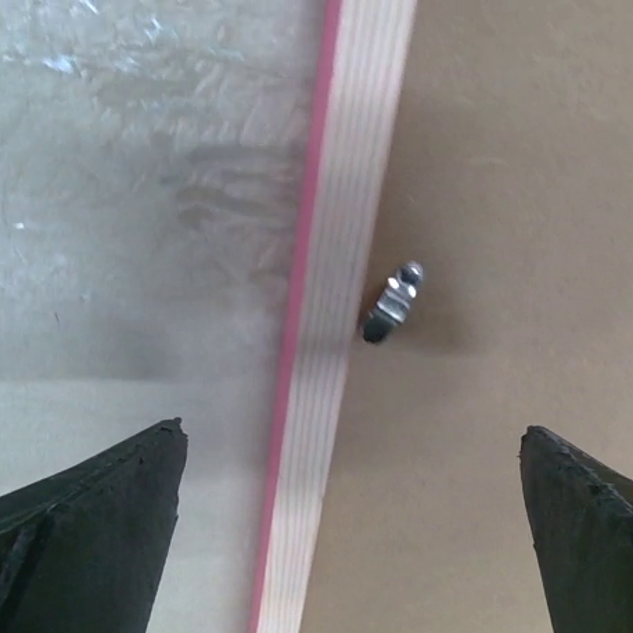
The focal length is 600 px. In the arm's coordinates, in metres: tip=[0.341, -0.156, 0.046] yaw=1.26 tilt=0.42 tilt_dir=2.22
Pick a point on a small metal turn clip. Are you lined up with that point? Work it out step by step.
Small metal turn clip: pixel (387, 315)
Going straight down, the gripper lands at: (332, 372)
Gap right in the picture ~ 0.015 m
Gap up in the picture ~ 0.019 m
Picture right, in the arm's axes = (cos(yaw), sin(yaw)) = (cos(1.26), sin(1.26)) = (0.306, 0.952)
Picture up, in the arm's axes = (-sin(yaw), cos(yaw)) = (-0.952, 0.306)
Move = gap right * picture right + gap up * picture up = 0.015 * (0.306, 0.952) + 0.019 * (-0.952, 0.306) = (-0.013, 0.020) m
Target = tip + move = (0.341, -0.156) + (-0.013, 0.020) = (0.328, -0.136) m
Distance to move = sqrt((-0.013)**2 + 0.020**2) = 0.024 m
Lined up (within 0.02 m)? 0.024 >= 0.02, so no
